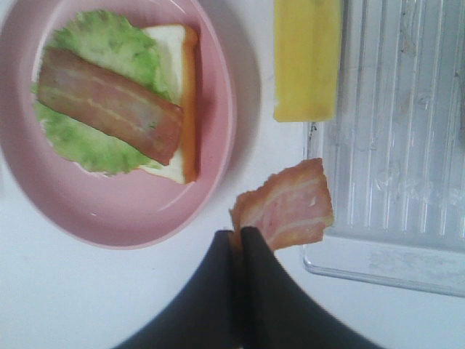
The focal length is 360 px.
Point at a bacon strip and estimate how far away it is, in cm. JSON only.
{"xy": [96, 96], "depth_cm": 26.3}
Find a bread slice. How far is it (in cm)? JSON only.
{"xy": [176, 40], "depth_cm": 24.3}
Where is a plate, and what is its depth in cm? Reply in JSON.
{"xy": [133, 210], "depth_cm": 29.5}
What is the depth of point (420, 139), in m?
0.231
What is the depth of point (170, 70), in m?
0.245
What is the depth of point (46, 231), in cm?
33.7
